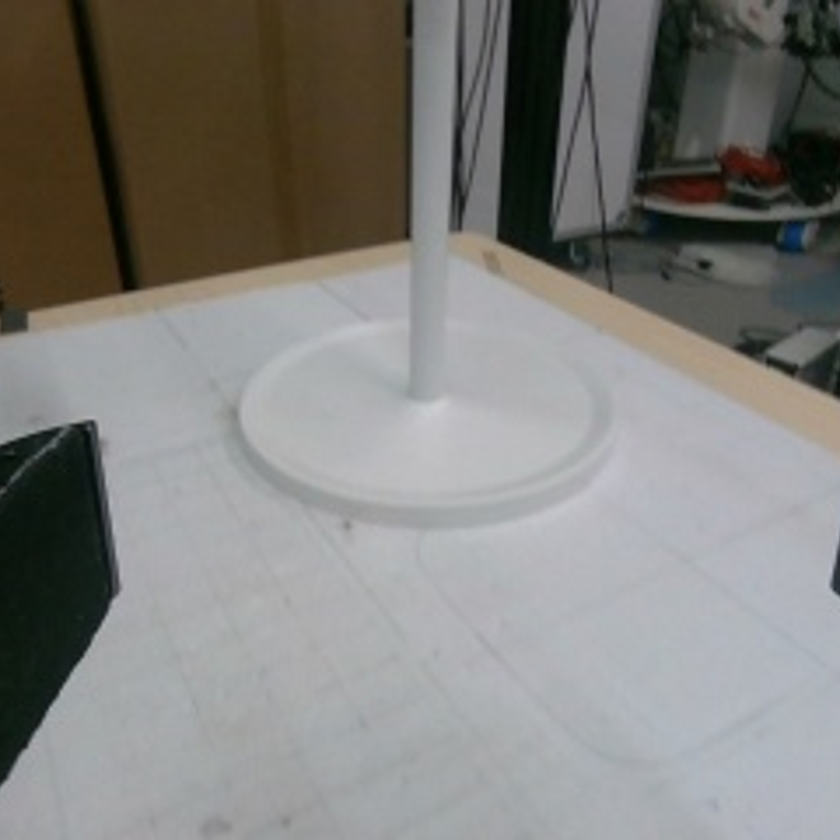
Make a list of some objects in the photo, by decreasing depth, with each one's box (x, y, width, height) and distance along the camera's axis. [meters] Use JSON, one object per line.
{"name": "brown cardboard box", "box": [84, 0, 322, 287], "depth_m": 1.835}
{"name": "white round base stand", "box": [238, 322, 378, 206], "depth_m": 0.397}

